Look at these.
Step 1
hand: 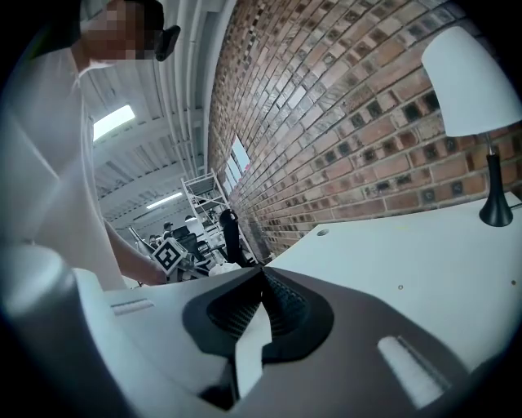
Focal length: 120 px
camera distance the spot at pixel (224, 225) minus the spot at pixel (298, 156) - 67 cm
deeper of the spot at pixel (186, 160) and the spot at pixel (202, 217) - The spot at pixel (186, 160)
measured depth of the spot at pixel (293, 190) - 72 cm
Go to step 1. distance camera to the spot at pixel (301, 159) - 57 cm
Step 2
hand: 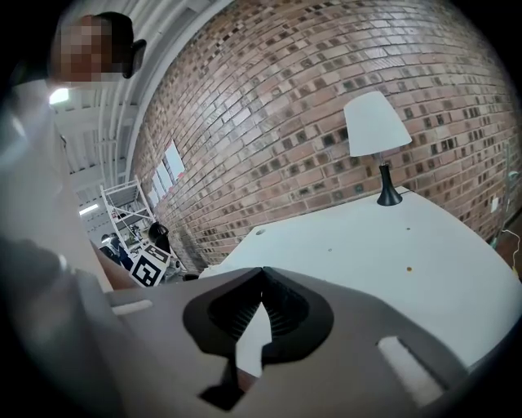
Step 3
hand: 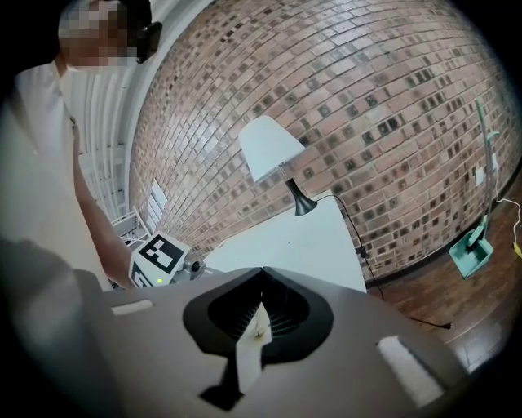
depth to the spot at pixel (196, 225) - 98 cm
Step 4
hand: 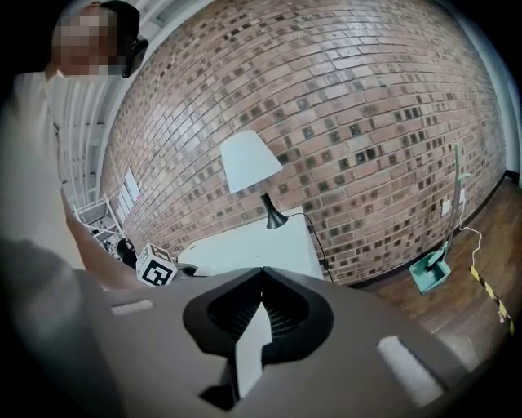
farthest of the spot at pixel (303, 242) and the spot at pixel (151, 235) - The spot at pixel (151, 235)
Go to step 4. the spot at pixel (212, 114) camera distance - 50 cm
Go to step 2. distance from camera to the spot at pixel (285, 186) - 60 cm
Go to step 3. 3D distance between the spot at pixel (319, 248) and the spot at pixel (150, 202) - 190 cm
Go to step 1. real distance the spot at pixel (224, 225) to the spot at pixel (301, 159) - 99 cm
